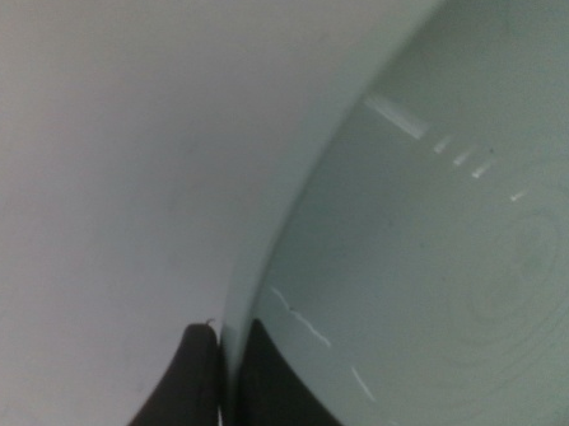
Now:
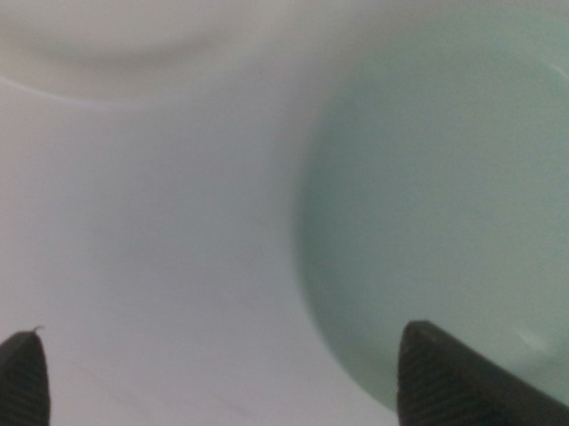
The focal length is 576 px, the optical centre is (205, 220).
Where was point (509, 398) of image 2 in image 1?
on the gripper
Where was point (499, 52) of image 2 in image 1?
out of view
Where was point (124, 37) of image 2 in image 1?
out of view
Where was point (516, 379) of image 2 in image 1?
on the gripper
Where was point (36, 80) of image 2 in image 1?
out of view
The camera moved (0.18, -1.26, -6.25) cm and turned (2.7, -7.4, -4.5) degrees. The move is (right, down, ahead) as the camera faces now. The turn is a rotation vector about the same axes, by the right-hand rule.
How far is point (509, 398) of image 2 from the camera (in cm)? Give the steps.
In image 1: it moves with the camera, so can't triangulate
Depth by eye ~ 8.5 cm
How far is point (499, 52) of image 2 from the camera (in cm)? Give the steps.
In image 1: out of view, so can't triangulate
Depth by eye ~ 26.0 cm
